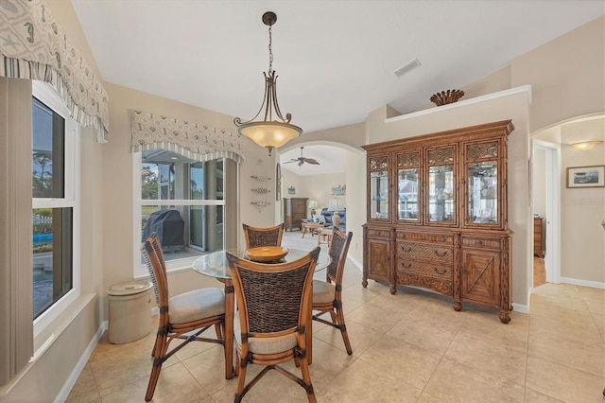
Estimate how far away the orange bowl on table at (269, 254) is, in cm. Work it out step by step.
Edges: (245, 253), (287, 253)
Actual size ~ 33.8 cm
Apparent size = 287 - 245 = 42 px
Focal length ~ 260 px
Distance from the camera = focal length * actual size / apparent size = 260 * 33.8 / 42 = 209.2 cm
